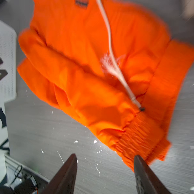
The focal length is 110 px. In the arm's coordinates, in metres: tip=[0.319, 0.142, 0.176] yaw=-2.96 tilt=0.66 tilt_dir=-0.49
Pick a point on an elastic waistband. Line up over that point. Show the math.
Elastic waistband: at (140, 134)
Spot straight below the gripper: (134, 127)
Gap right in the image ≈ 0.010 m
Gap up in the image ≈ -0.008 m
Image right, in the arm's axes = (cos(yaw), sin(yaw)) = (cos(-2.96), sin(-2.96)) = (-0.984, -0.181)
Image up, in the arm's axes = (-sin(yaw), cos(yaw)) = (0.181, -0.984)
Move = gap right × image right + gap up × image up = 0.010 × (-0.984, -0.181) + (-0.008) × (0.181, -0.984) = (-0.011, 0.006) m
Goal = tip + move = (0.319, 0.142) + (-0.011, 0.006) = (0.308, 0.148) m
Length of the move = √((-0.011)² + 0.006²) = 0.013 m
Lined up before the move (within 0.02 m)? 0.013 < 0.02, so yes
